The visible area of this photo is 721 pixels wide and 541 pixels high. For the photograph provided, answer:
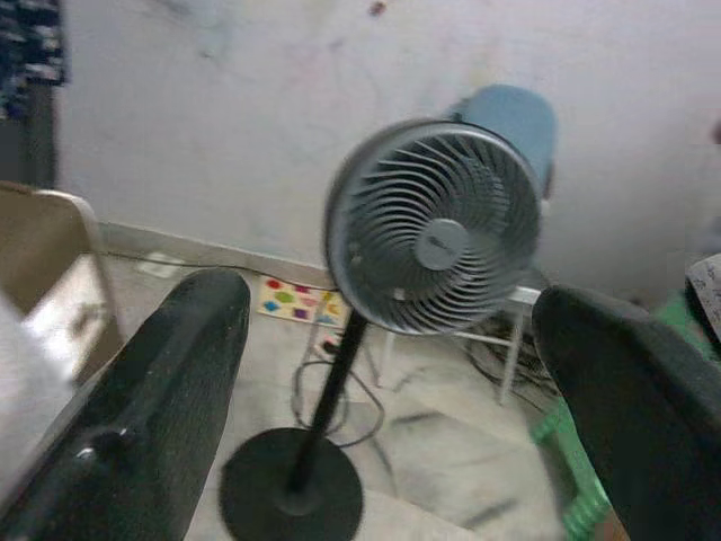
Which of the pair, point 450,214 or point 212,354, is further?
point 450,214

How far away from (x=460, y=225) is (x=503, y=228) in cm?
6.1

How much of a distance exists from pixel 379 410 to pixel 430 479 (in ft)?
0.67

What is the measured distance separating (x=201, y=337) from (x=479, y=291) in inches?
20.57

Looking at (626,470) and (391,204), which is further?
(391,204)

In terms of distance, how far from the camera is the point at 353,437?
3.524ft

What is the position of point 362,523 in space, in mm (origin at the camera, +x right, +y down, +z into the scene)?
(-3, 498, 910)

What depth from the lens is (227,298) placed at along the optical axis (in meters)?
0.09

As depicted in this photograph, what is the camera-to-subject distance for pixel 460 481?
3.539 feet

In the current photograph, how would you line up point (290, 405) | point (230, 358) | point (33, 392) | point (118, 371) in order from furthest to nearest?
point (290, 405), point (33, 392), point (230, 358), point (118, 371)

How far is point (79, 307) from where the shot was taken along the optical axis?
0.960 feet

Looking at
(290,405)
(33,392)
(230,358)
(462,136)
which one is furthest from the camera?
(290,405)

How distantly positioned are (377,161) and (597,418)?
420 millimetres

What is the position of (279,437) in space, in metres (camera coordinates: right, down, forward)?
(-0.180, 0.355, 0.985)

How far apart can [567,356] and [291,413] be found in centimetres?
105.3

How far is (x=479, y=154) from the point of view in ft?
1.63

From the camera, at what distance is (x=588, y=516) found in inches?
39.72

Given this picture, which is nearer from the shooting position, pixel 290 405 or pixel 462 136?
pixel 462 136

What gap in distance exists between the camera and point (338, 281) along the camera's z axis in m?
0.52

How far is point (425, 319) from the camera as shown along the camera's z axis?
568 millimetres

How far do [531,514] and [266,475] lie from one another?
0.63 meters

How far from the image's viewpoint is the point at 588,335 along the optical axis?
82mm

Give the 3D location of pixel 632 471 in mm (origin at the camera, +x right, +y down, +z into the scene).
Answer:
(41, 31, 70)
